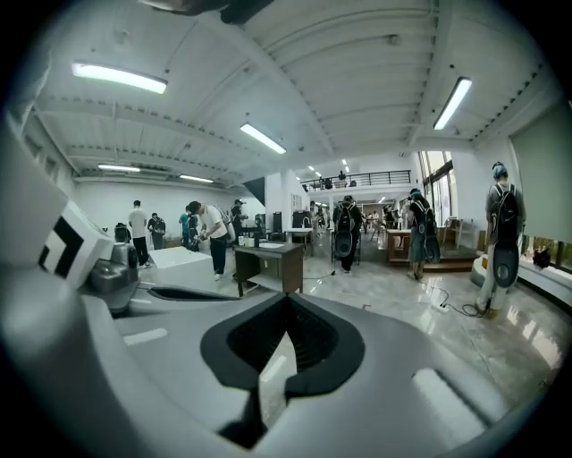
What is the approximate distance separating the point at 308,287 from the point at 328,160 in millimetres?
2979

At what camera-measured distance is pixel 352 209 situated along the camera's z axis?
236.0cm

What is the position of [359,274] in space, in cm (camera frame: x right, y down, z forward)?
(131.8, 89.1, 227.9)

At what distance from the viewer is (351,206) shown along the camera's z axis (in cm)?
240.0

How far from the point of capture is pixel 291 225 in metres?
4.046

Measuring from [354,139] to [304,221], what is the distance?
95.35 inches

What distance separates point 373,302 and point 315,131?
283.6 cm

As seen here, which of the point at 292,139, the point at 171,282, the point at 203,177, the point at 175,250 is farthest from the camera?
the point at 203,177

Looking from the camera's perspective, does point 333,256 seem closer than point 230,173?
Yes

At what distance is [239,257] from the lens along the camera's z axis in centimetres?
172.9

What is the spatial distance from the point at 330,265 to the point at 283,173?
9.465 feet

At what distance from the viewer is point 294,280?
151.4cm

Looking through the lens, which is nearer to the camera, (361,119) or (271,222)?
(361,119)

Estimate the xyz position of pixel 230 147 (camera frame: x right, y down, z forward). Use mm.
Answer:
(-1318, -1775, 2631)

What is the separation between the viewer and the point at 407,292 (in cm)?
142.0

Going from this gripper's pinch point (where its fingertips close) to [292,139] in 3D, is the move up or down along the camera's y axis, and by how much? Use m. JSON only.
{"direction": "up", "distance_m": 1.968}

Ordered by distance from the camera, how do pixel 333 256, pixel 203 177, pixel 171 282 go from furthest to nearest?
pixel 203 177, pixel 333 256, pixel 171 282

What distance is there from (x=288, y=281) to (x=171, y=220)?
4.741 m

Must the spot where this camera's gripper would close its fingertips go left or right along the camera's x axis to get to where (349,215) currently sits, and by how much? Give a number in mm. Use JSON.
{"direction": "right", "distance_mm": 1109}

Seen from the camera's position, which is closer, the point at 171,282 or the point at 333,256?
the point at 171,282

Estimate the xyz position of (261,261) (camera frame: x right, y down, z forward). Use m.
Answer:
(-0.428, 0.546, 2.033)

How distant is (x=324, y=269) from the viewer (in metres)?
2.657

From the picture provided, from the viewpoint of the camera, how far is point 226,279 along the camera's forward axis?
88.34 inches

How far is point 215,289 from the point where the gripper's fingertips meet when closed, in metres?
2.153

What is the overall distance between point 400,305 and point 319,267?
1752 millimetres

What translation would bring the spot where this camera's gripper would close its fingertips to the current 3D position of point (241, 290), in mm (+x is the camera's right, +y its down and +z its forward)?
(-654, 840, 1624)

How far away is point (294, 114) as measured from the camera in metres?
1.883
